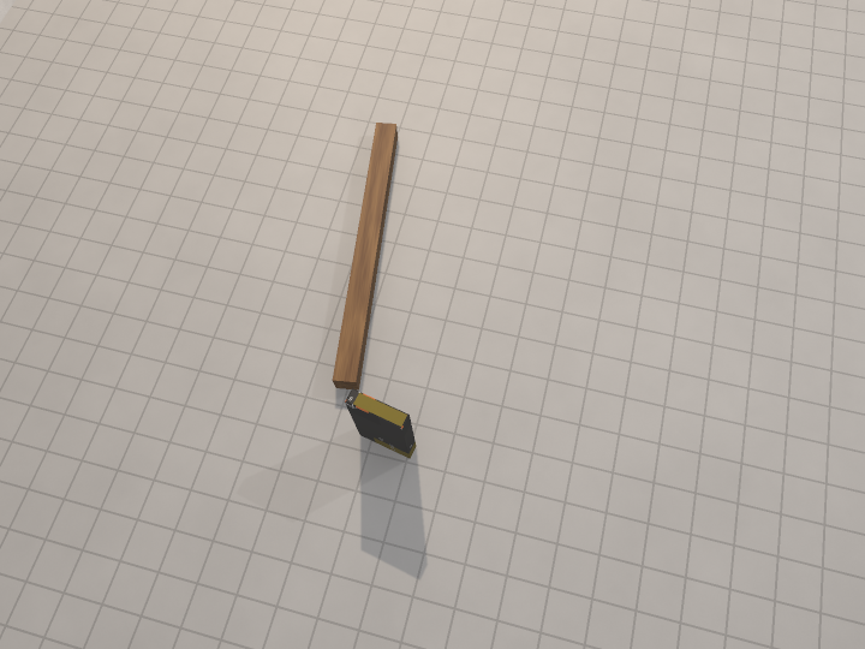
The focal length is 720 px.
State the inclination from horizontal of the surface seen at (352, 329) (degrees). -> 0
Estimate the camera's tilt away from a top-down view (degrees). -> 24
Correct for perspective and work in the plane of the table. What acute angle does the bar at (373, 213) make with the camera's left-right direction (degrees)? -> 84
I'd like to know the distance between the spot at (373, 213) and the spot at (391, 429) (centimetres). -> 18.3
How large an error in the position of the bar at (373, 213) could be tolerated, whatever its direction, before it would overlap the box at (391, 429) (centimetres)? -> 2.4
